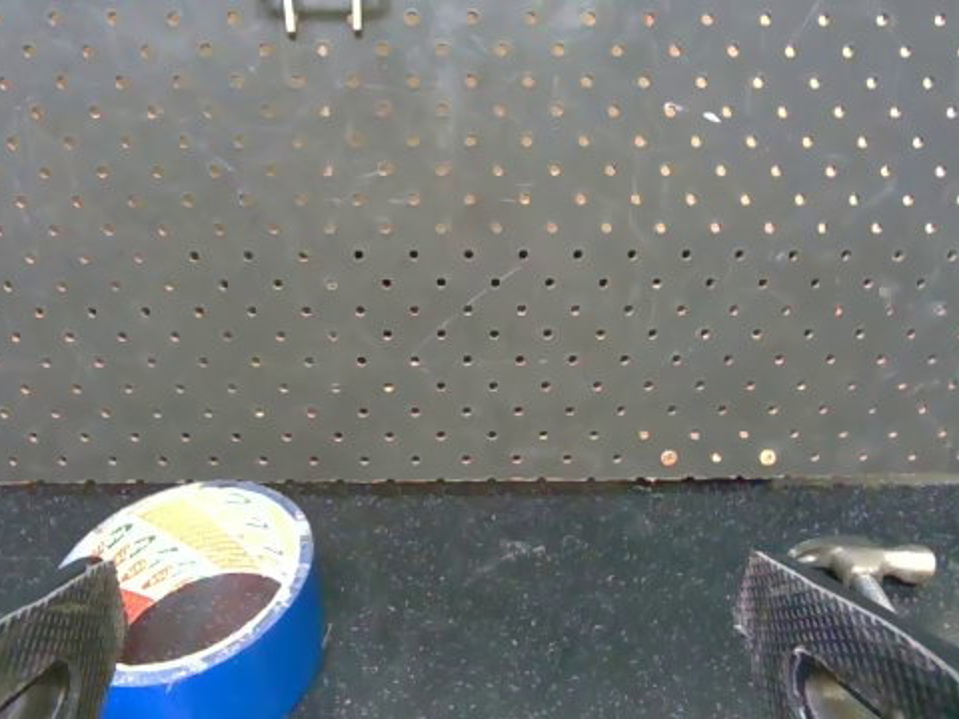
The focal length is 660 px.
### If one person said the blue tape roll at (198, 582) is left of the hammer at (866, 566) and another said the hammer at (866, 566) is left of the blue tape roll at (198, 582), which claim would be right, the first claim or the second claim?
the first claim

### To slide the hammer at (866, 566) toward the centre of the photo, which side of it should you push on, left or right?
right

